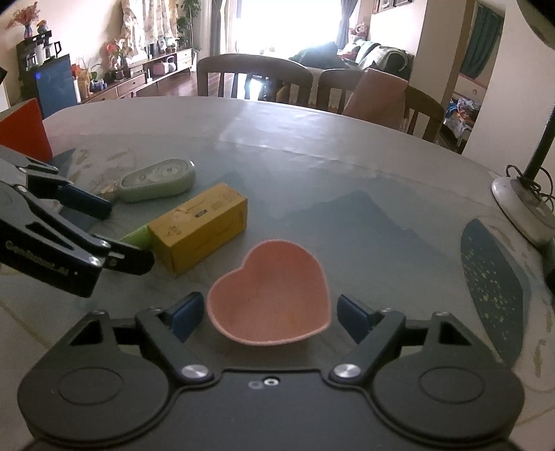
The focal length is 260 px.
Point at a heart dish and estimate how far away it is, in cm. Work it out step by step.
Pixel: (270, 294)
Edge pixels: (206, 310), (326, 279)
Size in the image = sqrt((326 - 206)^2 + (310 - 279)^2) = 124 px
Physical size: about 6.4 cm
Distance from the camera = focal length * physical size / size in the image = 260 * 6.4 / 124 = 13.4 cm
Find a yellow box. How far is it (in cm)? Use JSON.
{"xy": [201, 225], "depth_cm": 16.9}
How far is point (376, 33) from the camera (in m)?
2.505
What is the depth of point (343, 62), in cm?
174.2
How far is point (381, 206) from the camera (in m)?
0.249
